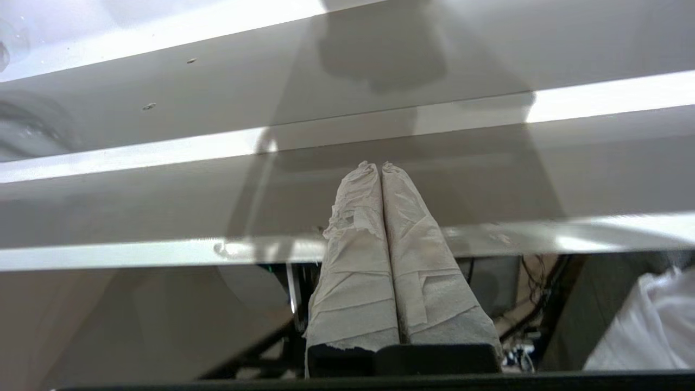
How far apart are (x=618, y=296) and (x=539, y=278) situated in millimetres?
333

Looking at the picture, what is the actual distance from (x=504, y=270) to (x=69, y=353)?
3.618ft

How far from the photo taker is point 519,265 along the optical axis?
1.006 meters

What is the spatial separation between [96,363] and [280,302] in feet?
1.350

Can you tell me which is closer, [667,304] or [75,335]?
[667,304]

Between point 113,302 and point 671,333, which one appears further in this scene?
point 113,302

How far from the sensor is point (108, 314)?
2.682ft

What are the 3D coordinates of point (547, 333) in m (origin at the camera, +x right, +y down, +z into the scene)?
(0.663, 0.458, 1.162)

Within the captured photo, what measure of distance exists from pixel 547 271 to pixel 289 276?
0.760 metres

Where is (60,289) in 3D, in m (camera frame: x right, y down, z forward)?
(-0.684, 0.216, 0.813)

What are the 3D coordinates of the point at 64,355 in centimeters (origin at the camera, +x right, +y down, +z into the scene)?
(-59.8, 33.2, 72.1)

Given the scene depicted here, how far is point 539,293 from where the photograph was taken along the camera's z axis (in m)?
1.061

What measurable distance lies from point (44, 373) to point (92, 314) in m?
0.136

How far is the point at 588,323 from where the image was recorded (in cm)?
84.6

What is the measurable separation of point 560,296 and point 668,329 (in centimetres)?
50.1

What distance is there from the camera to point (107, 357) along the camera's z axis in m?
0.769

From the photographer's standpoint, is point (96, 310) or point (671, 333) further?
point (96, 310)

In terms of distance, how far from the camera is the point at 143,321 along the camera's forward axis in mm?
856

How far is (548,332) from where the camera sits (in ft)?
3.777

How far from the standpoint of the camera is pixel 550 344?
115.5 centimetres

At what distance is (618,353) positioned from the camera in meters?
0.685
